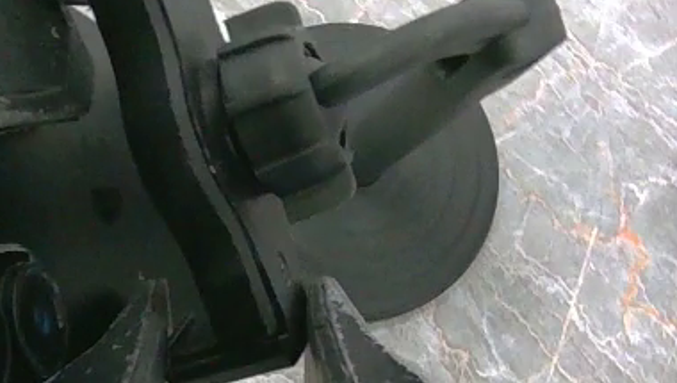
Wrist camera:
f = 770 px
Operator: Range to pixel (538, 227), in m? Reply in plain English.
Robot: Pixel (538, 227) sits about 0.307 m away.
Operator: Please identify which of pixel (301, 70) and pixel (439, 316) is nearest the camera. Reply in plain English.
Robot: Pixel (301, 70), it seems.
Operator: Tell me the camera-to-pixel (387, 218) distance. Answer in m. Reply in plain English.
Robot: It's roughly 0.295 m from the lens.
